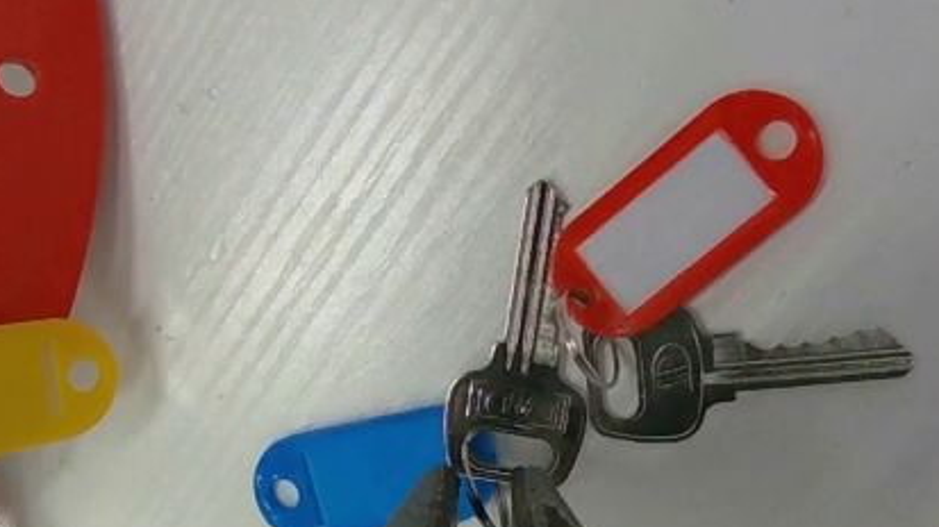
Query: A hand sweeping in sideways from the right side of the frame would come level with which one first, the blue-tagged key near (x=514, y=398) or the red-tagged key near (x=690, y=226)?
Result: the red-tagged key
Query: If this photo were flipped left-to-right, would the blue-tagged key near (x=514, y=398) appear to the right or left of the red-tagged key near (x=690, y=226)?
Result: right
